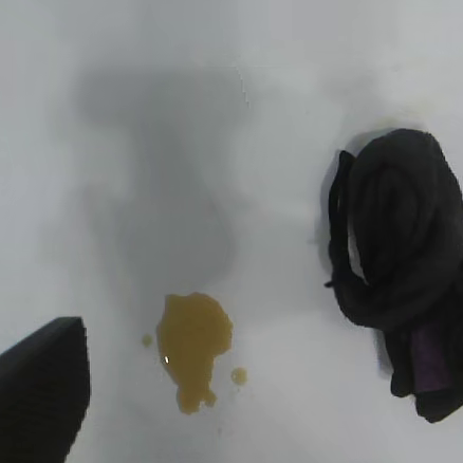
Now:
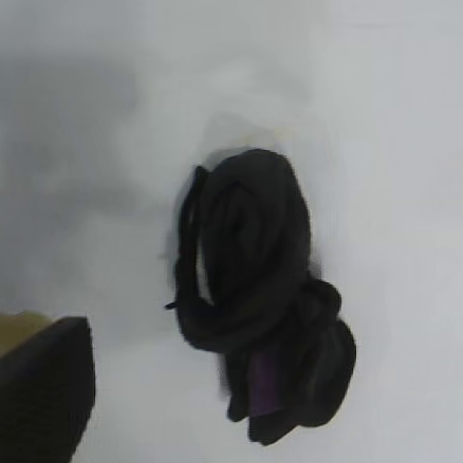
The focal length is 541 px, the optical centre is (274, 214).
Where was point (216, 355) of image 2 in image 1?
[373, 330]
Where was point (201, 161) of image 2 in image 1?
[344, 146]
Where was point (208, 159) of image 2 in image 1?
[351, 143]
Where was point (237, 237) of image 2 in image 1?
[391, 217]
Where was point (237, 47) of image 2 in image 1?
[374, 29]
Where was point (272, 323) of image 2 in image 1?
[432, 301]
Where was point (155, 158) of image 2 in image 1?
[301, 147]
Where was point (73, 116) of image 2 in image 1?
[223, 115]
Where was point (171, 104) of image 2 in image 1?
[312, 93]
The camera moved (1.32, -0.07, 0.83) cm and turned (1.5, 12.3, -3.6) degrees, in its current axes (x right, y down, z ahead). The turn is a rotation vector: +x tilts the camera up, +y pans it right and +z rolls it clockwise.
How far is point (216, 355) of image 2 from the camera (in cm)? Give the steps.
In image 1: (373, 330)
Lens distortion: small
Corrected for the turn = (373, 330) rotated by (-1.5, -12.3, 3.6) degrees = (248, 345)
Parallax in x = 248 − 216 = 32 px
Pixels from centre = 248 − 274 = -26 px
Depth = (focal length × move right − pixels from centre × move ahead) ÷ parallax = (541 × 1.32 − (-26) × 0.83) ÷ 32 = (714.12 − (-21.58)) ÷ 32 = 735.7 ÷ 32 = 23.0 cm
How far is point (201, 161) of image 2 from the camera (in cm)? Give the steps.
In image 1: (344, 146)
Lens distortion: small
Corrected for the turn = (344, 146) rotated by (-1.5, -12.3, 3.6) degrees = (231, 162)
Parallax in x = 231 − 201 = 30 px
Pixels from centre = 231 − 274 = -43 px
Depth = (focal length × move right − pixels from centre × move ahead) ÷ parallax = (541 × 1.32 − (-43) × 0.83) ÷ 30 = (714.12 − (-35.69)) ÷ 30 = 749.81 ÷ 30 = 25.0 cm
